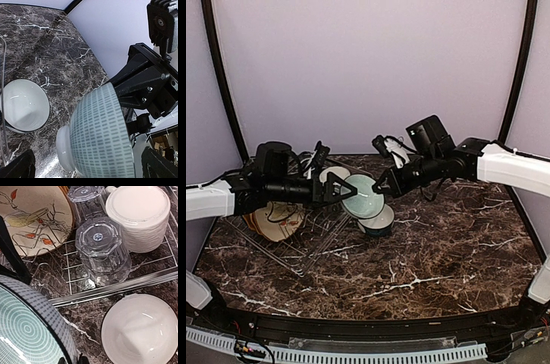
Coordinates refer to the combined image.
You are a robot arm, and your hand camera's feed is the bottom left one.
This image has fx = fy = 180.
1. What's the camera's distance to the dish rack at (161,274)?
7.9 inches.
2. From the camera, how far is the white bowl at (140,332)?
10.0 inches.
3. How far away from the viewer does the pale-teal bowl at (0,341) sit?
4.9 inches.
